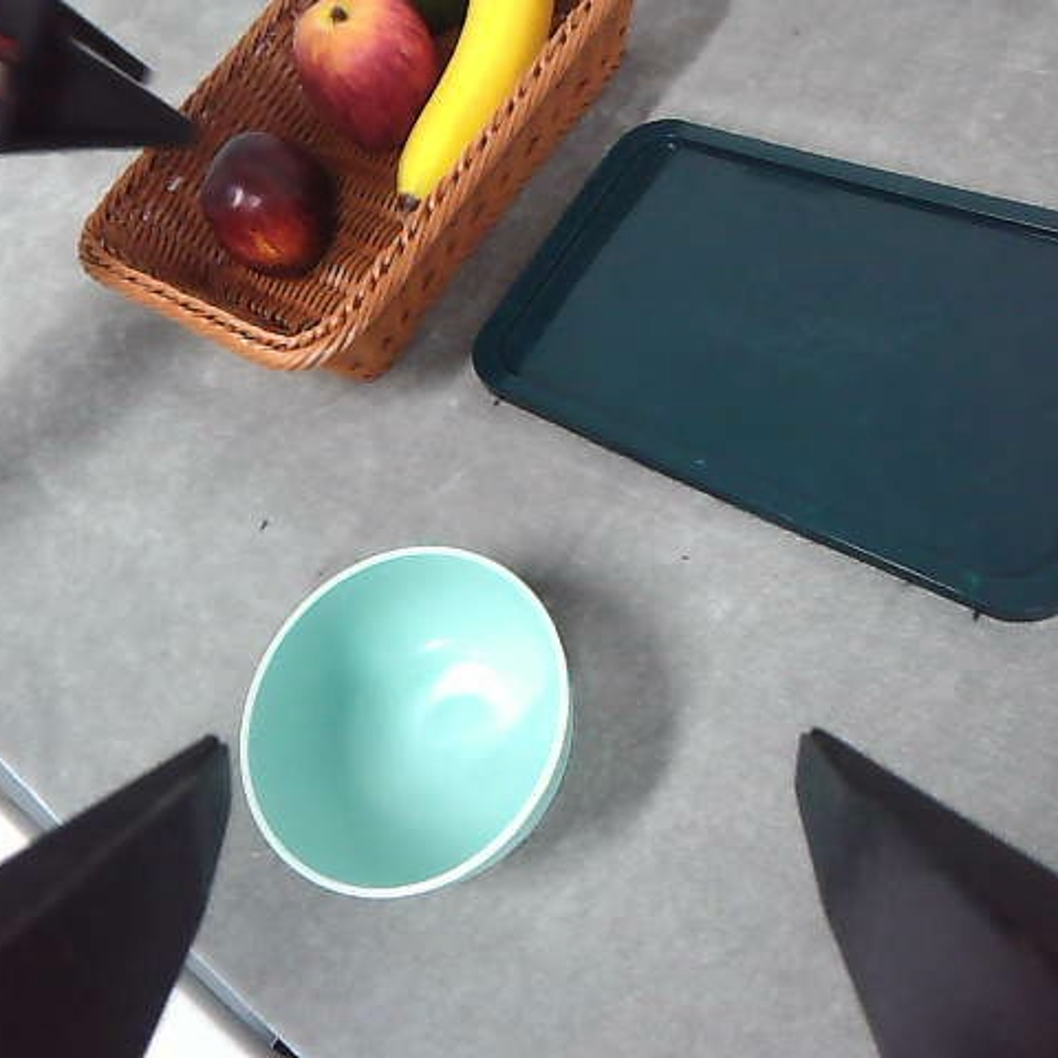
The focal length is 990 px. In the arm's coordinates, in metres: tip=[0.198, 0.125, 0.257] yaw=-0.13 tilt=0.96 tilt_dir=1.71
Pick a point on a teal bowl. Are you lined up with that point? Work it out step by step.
Teal bowl: pixel (408, 719)
Where the gripper would land if lowered straight down: (776, 988)
Gap right in the picture ≈ -0.126 m
Gap up in the picture ≈ 0.097 m
Picture right, in the arm's axes = (cos(yaw), sin(yaw)) = (cos(-0.13), sin(-0.13)) = (0.992, -0.130)
Picture up, in the arm's axes = (-sin(yaw), cos(yaw)) = (0.130, 0.992)
Move = gap right × picture right + gap up × picture up = -0.126 × (0.992, -0.130) + 0.097 × (0.130, 0.992) = (-0.112, 0.113) m
New position = tip + move = (0.198, 0.125) + (-0.112, 0.113) = (0.086, 0.238) m
Distance to move = √((-0.112)² + 0.113²) = 0.159 m
Lined up (within 0.02 m)? 0.159 ≥ 0.02, so no
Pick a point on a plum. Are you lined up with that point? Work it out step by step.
Plum: pixel (265, 199)
Where the gripper would land if lowered straight down: (776, 988)
Gap right in the picture ≈ -0.187 m
Gap up in the picture ≈ 0.342 m
Picture right, in the arm's axes = (cos(yaw), sin(yaw)) = (cos(-0.13), sin(-0.13)) = (0.992, -0.130)
Picture up, in the arm's axes = (-sin(yaw), cos(yaw)) = (0.130, 0.992)
Move = gap right × picture right + gap up × picture up = -0.187 × (0.992, -0.130) + 0.342 × (0.130, 0.992) = (-0.141, 0.364) m
New position = tip + move = (0.198, 0.125) + (-0.141, 0.364) = (0.057, 0.489) m
Distance to move = √((-0.141)² + 0.364²) = 0.390 m
Lined up (within 0.02 m)? 0.390 ≥ 0.02, so no
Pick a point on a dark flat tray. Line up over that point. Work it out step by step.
Dark flat tray: pixel (849, 353)
Where the gripper would land if lowered straight down: (776, 988)
Gap right in the picture ≈ 0.060 m
Gap up in the picture ≈ 0.228 m
Picture right, in the arm's axes = (cos(yaw), sin(yaw)) = (cos(-0.13), sin(-0.13)) = (0.992, -0.130)
Picture up, in the arm's axes = (-sin(yaw), cos(yaw)) = (0.130, 0.992)
Move = gap right × picture right + gap up × picture up = 0.060 × (0.992, -0.130) + 0.228 × (0.130, 0.992) = (0.089, 0.218) m
New position = tip + move = (0.198, 0.125) + (0.089, 0.218) = (0.287, 0.343) m
Distance to move = √(0.089² + 0.218²) = 0.235 m
Lined up before the move (within 0.02 m)? 0.235 ≥ 0.02, so no
